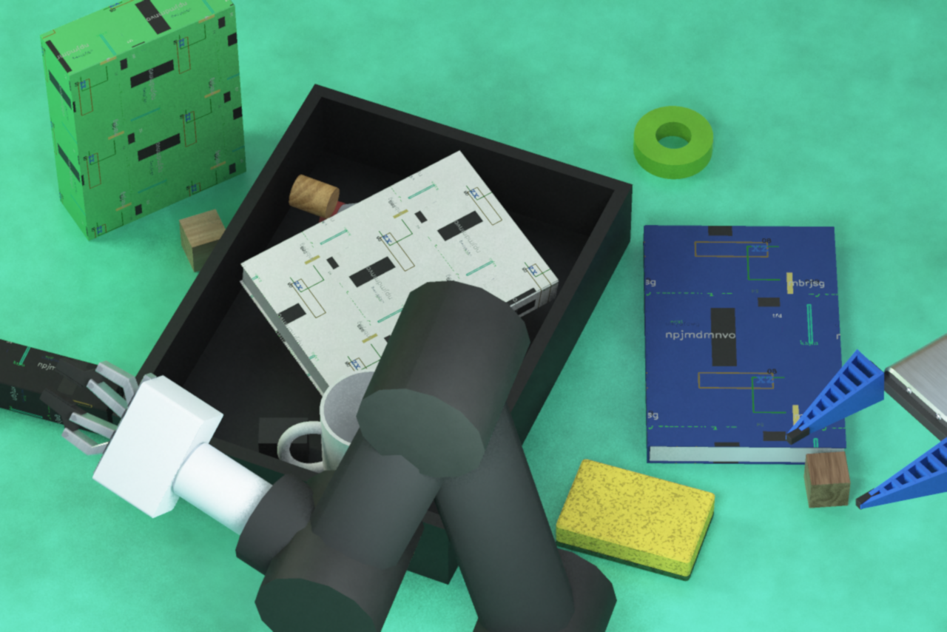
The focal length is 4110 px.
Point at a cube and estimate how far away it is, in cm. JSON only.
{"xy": [200, 237], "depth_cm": 354.7}
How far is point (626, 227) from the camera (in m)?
3.556
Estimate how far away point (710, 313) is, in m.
3.504
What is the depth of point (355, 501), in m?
3.017
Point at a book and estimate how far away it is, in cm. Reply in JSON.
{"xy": [386, 256], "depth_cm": 348.1}
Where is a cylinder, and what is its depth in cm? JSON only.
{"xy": [314, 196], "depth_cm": 353.4}
